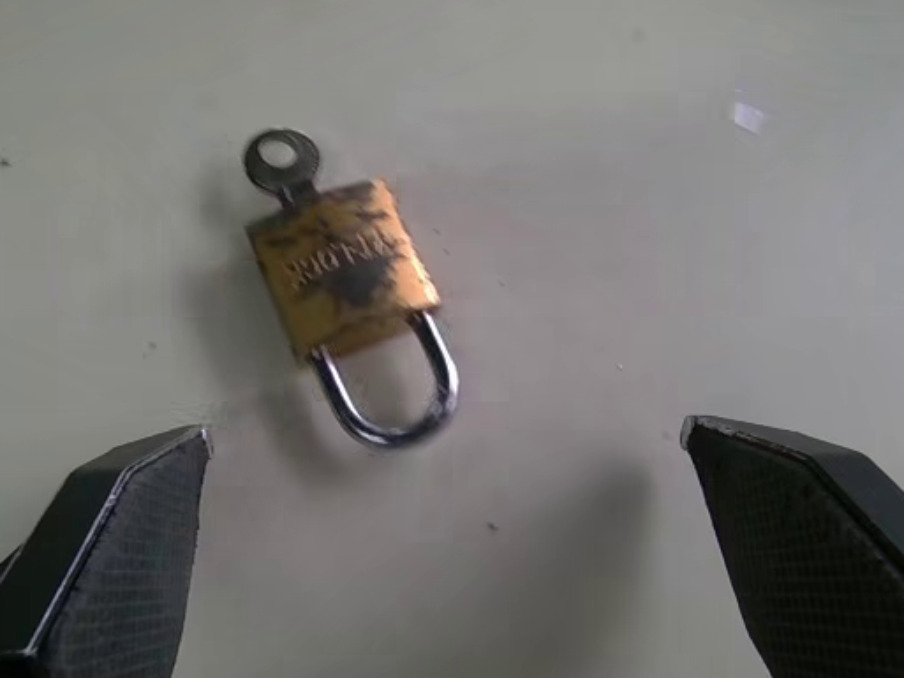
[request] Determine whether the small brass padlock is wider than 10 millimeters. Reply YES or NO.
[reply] YES
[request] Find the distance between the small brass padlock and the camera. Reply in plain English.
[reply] 102 millimeters from the camera.
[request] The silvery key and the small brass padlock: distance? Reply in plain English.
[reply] Looks like 28 millimeters.
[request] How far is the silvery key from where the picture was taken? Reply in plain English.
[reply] I'd say 116 millimeters.
